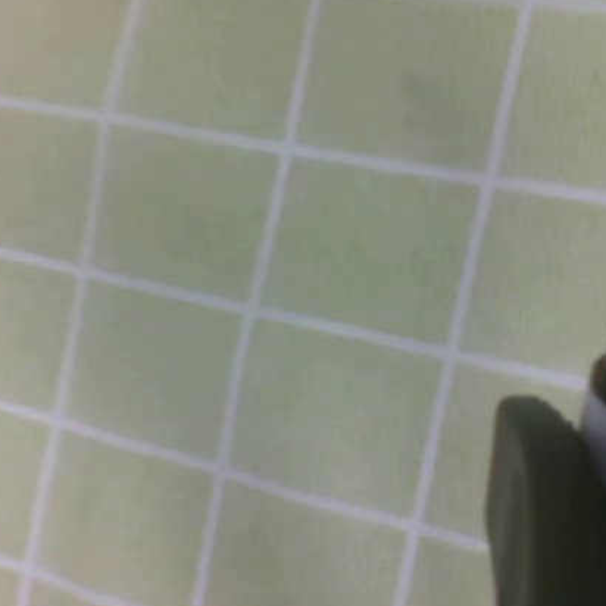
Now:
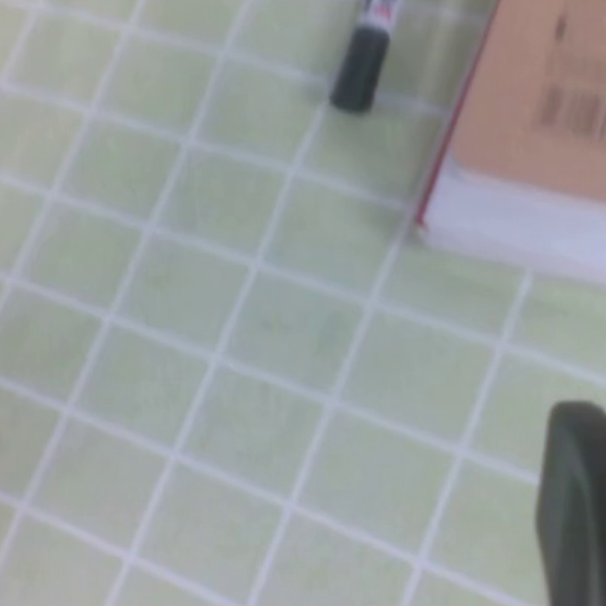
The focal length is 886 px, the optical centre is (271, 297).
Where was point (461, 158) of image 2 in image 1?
out of view
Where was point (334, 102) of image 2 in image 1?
out of view
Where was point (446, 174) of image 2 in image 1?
out of view
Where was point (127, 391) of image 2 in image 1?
out of view
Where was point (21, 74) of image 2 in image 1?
out of view
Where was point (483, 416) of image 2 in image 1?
out of view
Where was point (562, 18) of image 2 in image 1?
out of view
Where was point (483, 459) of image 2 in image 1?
out of view
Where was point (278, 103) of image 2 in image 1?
out of view
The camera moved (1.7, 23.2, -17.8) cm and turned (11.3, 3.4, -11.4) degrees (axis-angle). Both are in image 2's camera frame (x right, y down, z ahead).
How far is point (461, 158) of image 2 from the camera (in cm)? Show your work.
In image 1: out of view, so can't triangulate
Estimated depth ≈ 28.9 cm
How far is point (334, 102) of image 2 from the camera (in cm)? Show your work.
In image 1: out of view, so can't triangulate
Estimated depth ≈ 34.1 cm
